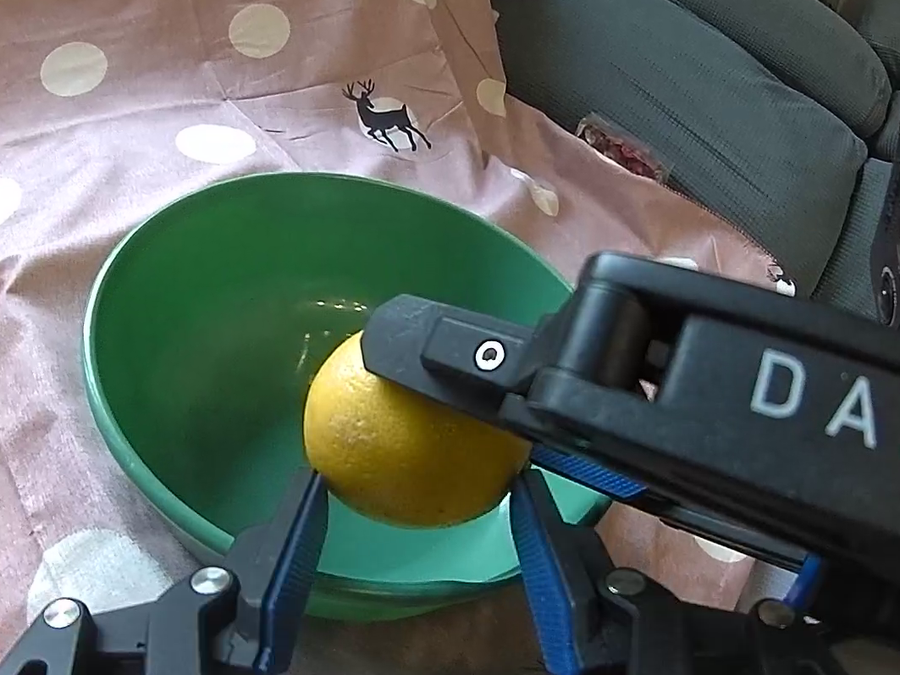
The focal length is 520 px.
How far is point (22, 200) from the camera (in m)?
0.263
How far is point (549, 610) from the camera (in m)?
0.081
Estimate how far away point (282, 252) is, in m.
0.244
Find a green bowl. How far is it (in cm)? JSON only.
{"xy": [214, 315], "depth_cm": 22.5}
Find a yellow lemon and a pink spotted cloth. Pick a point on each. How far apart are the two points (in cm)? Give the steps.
Yellow lemon: pixel (407, 461), depth ≈ 10.7 cm
Pink spotted cloth: pixel (64, 82), depth ≈ 33.6 cm
Offset in the image plane ≈ 41.6 cm
Depth offset = 33.6 - 10.7 = 22.9 cm
Distance = √(offset in the image plane² + depth offset²) = √(41.6² + 22.9²) = 47.5 cm
